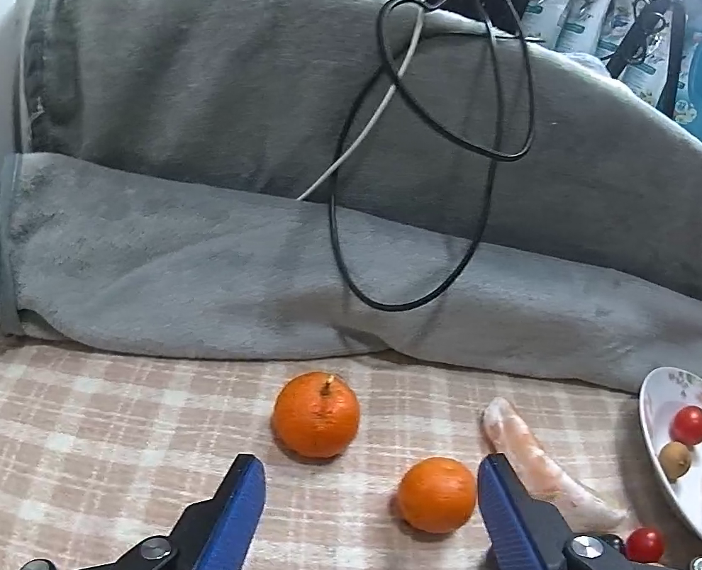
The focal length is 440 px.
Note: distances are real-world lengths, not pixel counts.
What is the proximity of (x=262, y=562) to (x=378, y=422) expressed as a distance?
0.321 ft

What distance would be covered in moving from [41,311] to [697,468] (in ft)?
1.463

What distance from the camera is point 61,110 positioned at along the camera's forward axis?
204 millimetres

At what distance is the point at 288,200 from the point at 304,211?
0.012m

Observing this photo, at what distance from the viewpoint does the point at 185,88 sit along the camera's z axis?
0.214 metres

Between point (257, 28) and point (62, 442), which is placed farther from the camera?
point (257, 28)

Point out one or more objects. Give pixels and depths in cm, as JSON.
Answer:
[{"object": "grey blanket", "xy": [310, 219], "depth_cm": 24.5}, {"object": "floral plate", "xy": [657, 396], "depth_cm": 25.7}, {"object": "pomelo segment", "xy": [544, 472], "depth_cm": 18.9}]

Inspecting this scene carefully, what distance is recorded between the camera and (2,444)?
15.3 cm

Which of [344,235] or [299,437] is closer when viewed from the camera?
[299,437]

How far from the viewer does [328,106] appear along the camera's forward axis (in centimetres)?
22.8

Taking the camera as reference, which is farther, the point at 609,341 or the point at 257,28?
the point at 609,341

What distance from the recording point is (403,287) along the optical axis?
23.9 centimetres

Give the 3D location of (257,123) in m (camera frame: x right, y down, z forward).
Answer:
(-0.053, -0.092, 0.231)

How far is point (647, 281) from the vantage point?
11.50 inches

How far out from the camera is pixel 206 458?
7.15 inches

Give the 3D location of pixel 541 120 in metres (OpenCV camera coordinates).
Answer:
(0.110, -0.101, 0.230)

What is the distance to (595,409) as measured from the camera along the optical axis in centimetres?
26.8

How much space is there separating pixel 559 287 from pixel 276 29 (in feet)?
0.744
